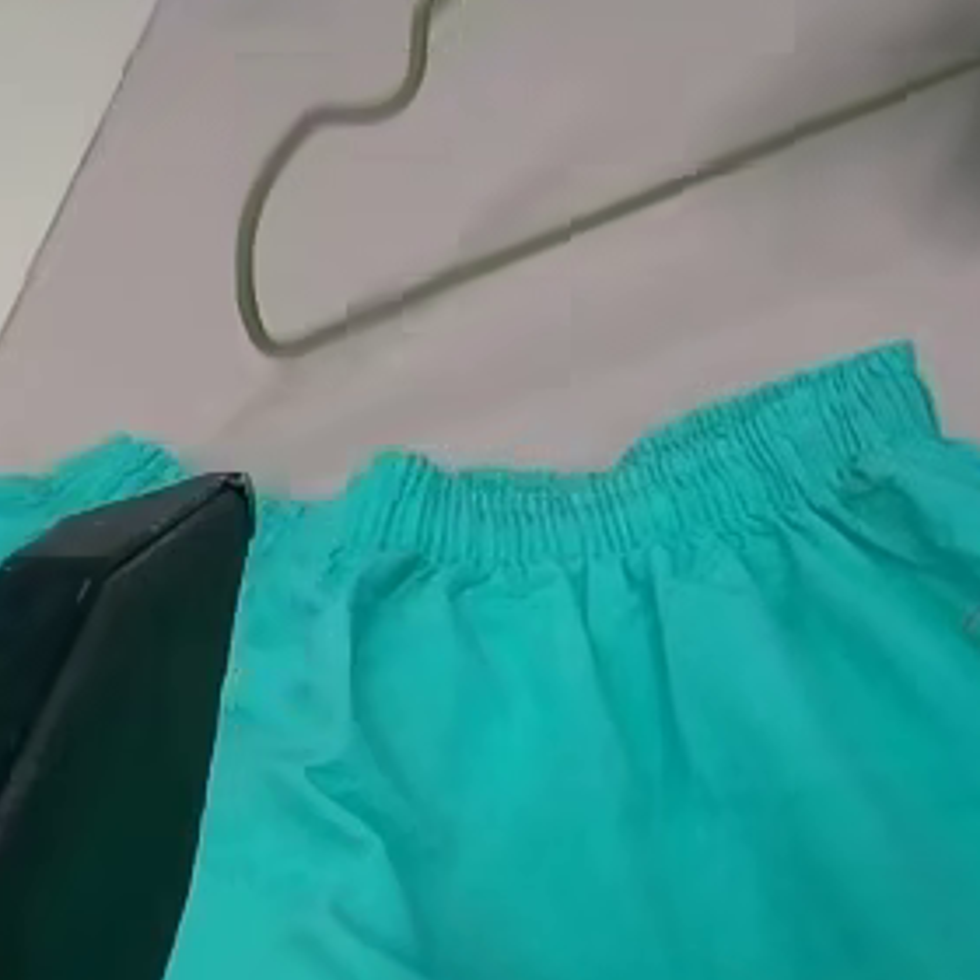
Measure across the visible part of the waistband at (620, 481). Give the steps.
Real span ≈ 14.0 cm
Endpoints: (345, 542), (933, 413)
Span in pixels = sqrt((933 - 345)^2 + (542 - 413)^2) = 602 px
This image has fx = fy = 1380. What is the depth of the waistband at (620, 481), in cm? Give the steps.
Distance from the camera = focal length * real span / span in pixels = 1380 * 14.0 / 602 = 32.1 cm
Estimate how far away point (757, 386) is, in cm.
38.1
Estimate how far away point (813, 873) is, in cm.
25.9
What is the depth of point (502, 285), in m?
0.427
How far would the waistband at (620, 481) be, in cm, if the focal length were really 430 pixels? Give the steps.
Distance from the camera = focal length * real span / span in pixels = 430 * 14.0 / 602 = 10.0 cm
